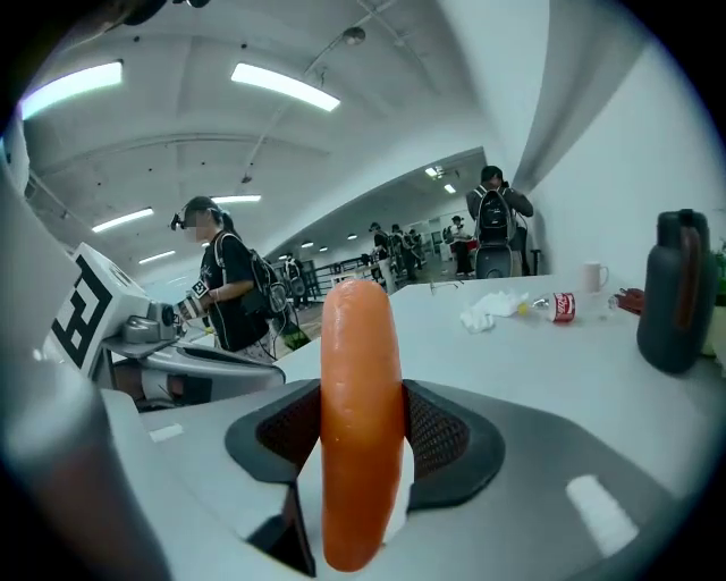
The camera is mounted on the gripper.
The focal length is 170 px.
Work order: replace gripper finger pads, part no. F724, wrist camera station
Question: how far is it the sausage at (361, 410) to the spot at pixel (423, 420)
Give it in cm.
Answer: 3.3 centimeters

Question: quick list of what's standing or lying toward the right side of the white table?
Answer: dark flask, mug, plastic bottle, crumpled white tissue or cloth

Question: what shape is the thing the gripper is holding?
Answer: It's a long, slightly curved cylinder with rounded ends.

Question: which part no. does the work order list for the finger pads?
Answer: F724

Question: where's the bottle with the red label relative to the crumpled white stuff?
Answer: It's lying on the table just to the right of the crumpled white stuff.

